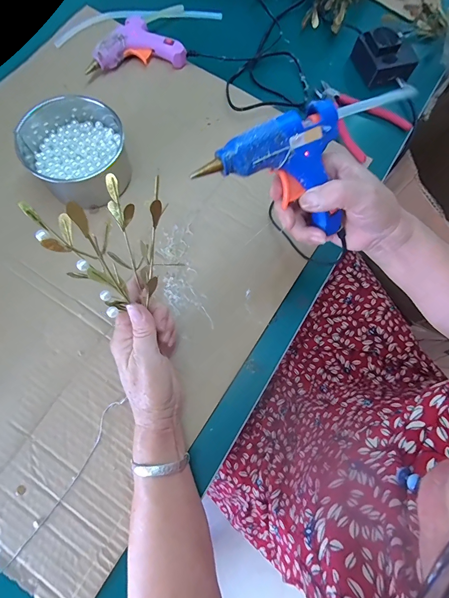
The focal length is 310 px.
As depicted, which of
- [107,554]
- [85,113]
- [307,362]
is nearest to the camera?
[107,554]

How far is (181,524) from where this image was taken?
11.24 inches

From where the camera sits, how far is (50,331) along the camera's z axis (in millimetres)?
367

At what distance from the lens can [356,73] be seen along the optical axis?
534 mm

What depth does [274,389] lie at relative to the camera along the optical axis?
21.31 inches

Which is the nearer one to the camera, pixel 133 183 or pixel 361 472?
pixel 361 472

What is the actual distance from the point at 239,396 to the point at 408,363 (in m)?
0.297

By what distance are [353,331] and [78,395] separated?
0.431m

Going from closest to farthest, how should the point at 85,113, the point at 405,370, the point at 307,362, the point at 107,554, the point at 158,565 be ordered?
the point at 158,565, the point at 107,554, the point at 85,113, the point at 405,370, the point at 307,362

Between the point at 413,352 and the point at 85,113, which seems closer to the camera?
the point at 85,113

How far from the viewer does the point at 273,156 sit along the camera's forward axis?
9.53 inches

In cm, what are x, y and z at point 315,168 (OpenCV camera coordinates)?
(7.5, -10.8, 26.1)

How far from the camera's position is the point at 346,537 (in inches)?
8.79

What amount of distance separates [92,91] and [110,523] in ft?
1.865

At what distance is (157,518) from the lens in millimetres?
274

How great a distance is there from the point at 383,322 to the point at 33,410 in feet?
1.695

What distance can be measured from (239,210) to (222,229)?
0.116ft

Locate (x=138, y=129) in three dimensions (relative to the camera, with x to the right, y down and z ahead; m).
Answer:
(-0.126, -0.248, 0.460)

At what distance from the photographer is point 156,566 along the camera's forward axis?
26.1 cm

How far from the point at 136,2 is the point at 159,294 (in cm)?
79.3

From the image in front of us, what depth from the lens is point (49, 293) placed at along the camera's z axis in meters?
0.380

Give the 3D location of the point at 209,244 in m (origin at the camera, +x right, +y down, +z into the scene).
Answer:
(-0.019, -0.071, 0.409)

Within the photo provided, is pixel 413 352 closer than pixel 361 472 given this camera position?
No
